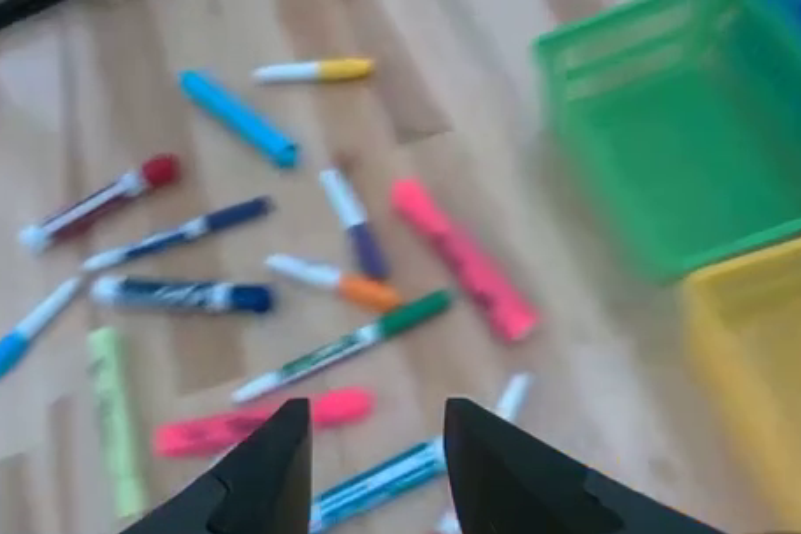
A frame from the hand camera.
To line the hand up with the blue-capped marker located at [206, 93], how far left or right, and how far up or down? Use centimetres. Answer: Adjust 9.5cm left and 6.3cm up.
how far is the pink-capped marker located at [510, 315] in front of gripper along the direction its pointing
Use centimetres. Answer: Approximately 18.8cm.
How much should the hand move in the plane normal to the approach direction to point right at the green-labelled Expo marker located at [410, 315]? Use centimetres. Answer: Aligning the claw with the green-labelled Expo marker located at [410, 315] in the gripper's own frame takes 3.9cm right and 5.6cm down.
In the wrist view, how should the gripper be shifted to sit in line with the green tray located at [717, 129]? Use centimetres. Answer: Correction is 21.8cm right and 4.3cm up.
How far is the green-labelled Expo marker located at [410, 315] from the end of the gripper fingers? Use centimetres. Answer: The green-labelled Expo marker located at [410, 315] is 21.8cm away.
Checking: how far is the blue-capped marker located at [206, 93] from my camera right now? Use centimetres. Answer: 41.2cm from the camera.
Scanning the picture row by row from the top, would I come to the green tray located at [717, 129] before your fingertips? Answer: Yes.
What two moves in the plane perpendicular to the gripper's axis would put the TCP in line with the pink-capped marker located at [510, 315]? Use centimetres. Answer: The in-plane displacement from the gripper axis to the pink-capped marker located at [510, 315] amounts to 8.9cm right and 4.9cm down.
